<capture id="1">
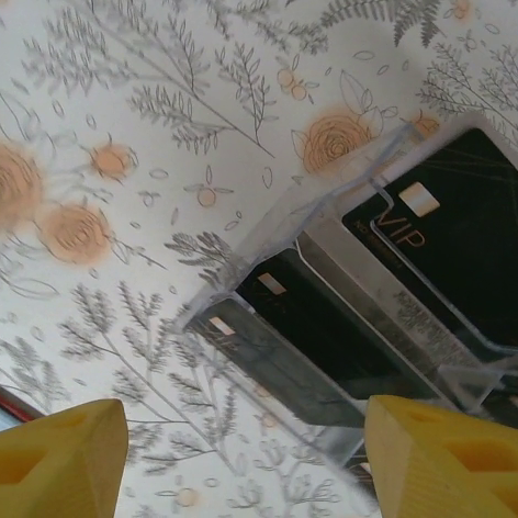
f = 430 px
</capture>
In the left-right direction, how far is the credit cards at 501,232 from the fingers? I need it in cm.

8.3 cm right.

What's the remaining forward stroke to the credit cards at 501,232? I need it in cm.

5.7 cm.

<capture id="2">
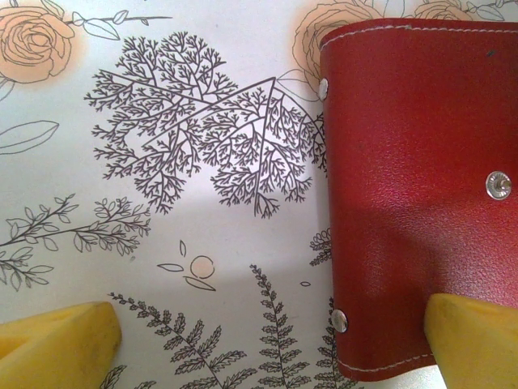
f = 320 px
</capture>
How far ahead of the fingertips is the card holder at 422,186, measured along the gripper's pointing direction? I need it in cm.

1.4 cm.

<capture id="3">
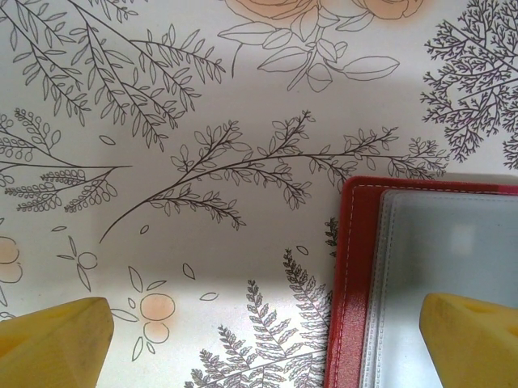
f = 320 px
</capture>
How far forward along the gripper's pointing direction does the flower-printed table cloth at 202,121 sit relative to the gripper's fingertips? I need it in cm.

4.1 cm.

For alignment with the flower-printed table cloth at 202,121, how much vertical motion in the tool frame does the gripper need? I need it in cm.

4.7 cm up.

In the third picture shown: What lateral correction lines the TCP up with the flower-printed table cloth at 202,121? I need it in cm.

2.3 cm left.

